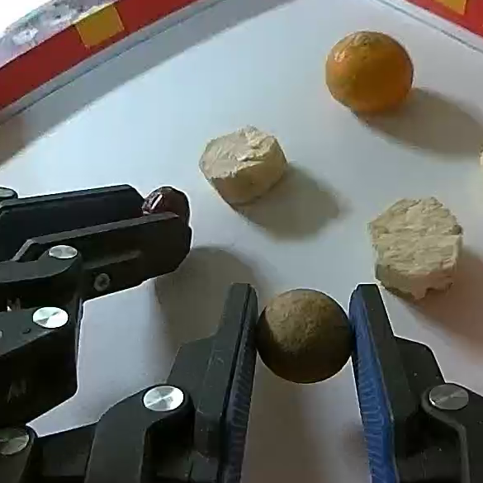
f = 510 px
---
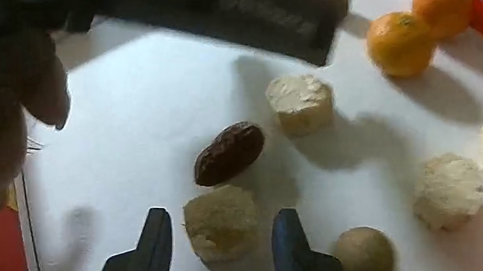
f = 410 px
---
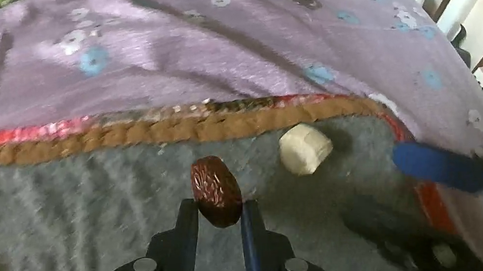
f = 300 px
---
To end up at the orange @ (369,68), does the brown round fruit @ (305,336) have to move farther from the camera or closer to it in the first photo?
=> farther
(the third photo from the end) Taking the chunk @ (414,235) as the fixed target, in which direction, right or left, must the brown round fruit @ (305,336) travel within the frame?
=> right
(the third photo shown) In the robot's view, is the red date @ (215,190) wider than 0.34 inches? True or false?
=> true
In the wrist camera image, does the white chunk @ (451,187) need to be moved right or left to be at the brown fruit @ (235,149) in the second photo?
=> left
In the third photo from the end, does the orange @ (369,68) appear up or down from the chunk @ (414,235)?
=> up
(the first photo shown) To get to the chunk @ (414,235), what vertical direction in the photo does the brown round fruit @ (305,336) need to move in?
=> up
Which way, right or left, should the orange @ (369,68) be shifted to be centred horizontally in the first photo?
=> left
